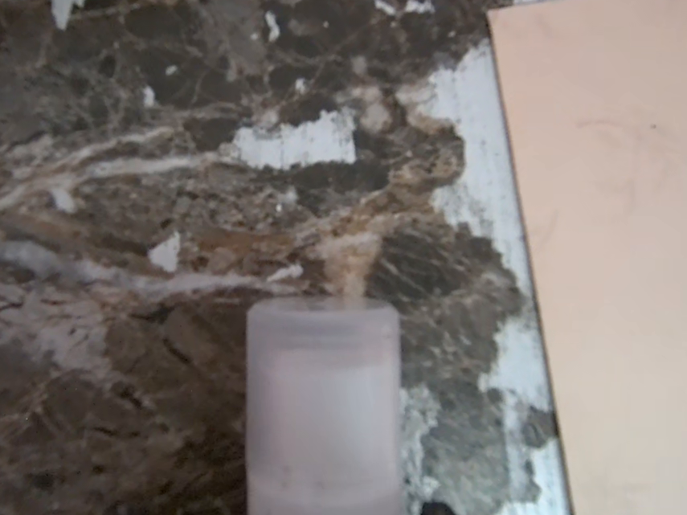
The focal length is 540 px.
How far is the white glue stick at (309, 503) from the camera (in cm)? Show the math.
Actual size ≈ 2.4 cm
Edge pixels: (247, 503), (402, 503)
Size in pixels = 402 - 247 = 155 px
Depth = focal length × actual size / size in pixels = 540 × 2.4 / 155 = 8.4 cm
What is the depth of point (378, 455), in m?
0.083
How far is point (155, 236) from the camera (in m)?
0.100
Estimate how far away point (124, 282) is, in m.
0.099
